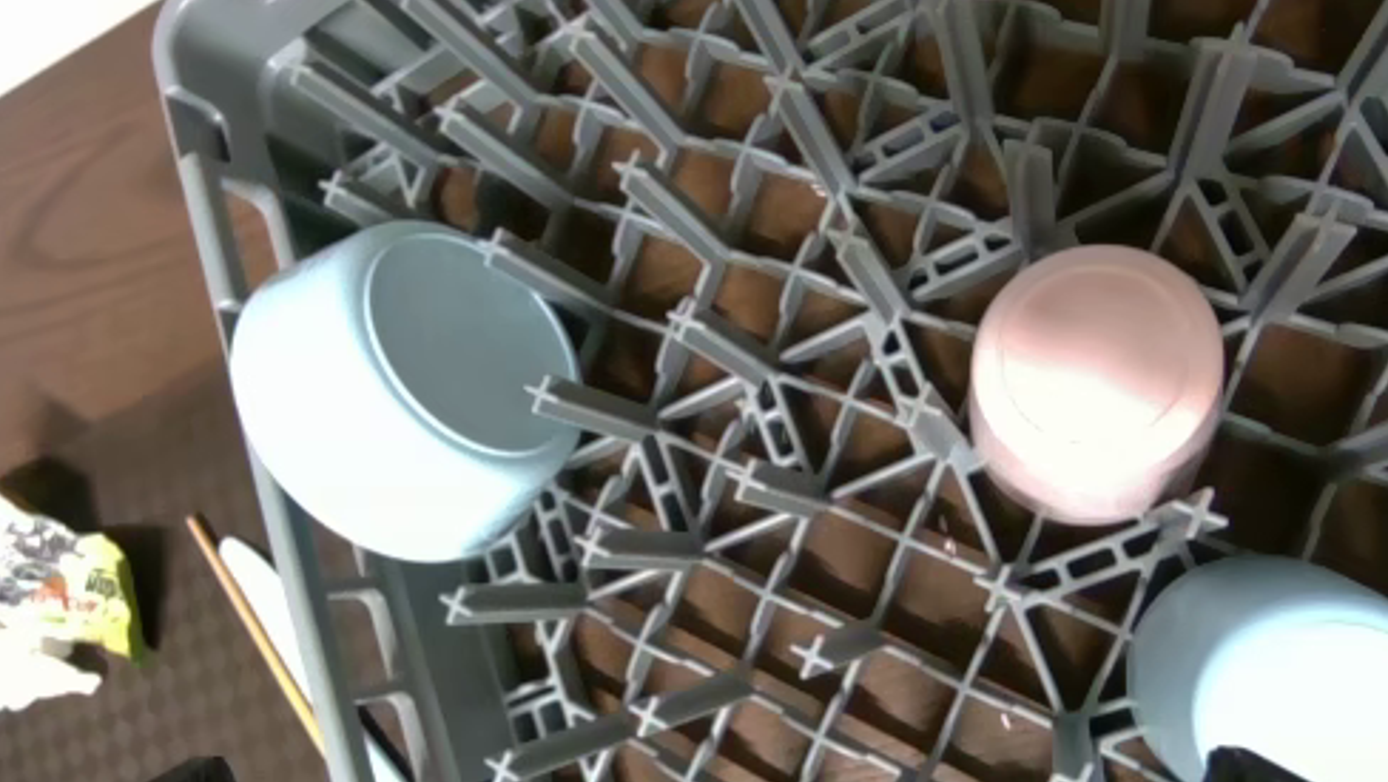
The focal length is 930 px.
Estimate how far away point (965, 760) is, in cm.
32.4
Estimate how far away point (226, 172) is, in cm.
35.9
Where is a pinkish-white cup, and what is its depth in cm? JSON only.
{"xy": [1096, 345], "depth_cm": 21.9}
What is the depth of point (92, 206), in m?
0.504
